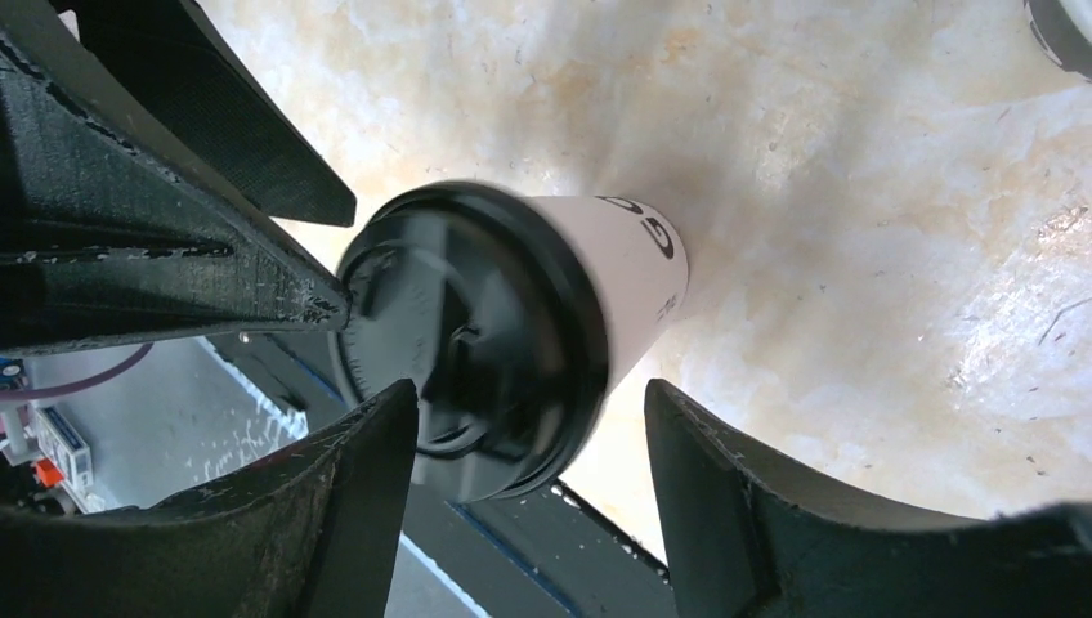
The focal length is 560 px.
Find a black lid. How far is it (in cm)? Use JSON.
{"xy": [475, 312], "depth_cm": 13.1}
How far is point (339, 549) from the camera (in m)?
0.09
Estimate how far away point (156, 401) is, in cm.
52.4
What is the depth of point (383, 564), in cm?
11.3
